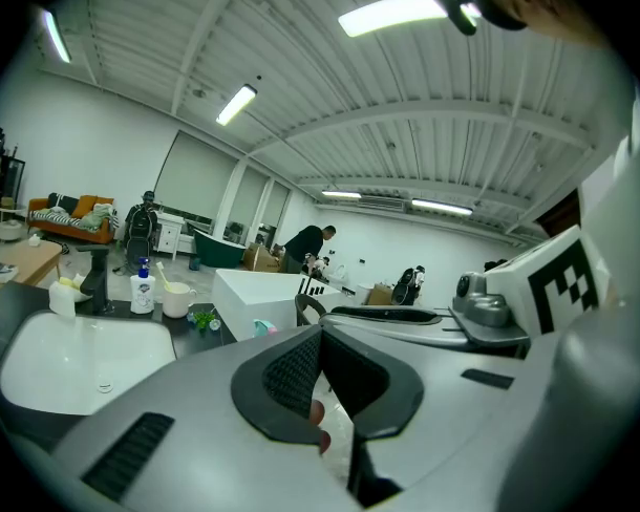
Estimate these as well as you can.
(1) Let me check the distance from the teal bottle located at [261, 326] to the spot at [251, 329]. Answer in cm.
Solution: around 102 centimetres
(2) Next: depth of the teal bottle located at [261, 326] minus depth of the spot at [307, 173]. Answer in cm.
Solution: around -352 centimetres
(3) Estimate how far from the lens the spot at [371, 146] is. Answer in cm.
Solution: around 211 centimetres
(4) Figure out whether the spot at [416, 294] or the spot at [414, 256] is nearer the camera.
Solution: the spot at [416, 294]
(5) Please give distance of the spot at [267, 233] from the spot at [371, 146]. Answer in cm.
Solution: around 343 centimetres
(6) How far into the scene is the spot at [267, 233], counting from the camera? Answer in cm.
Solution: around 438 centimetres
